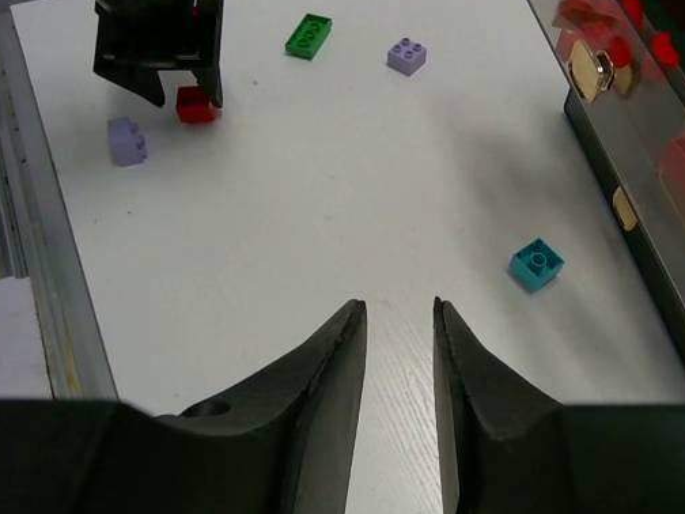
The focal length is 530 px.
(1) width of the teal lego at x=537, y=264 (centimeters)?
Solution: 4.0 centimeters
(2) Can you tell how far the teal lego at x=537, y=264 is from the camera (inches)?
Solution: 18.1 inches
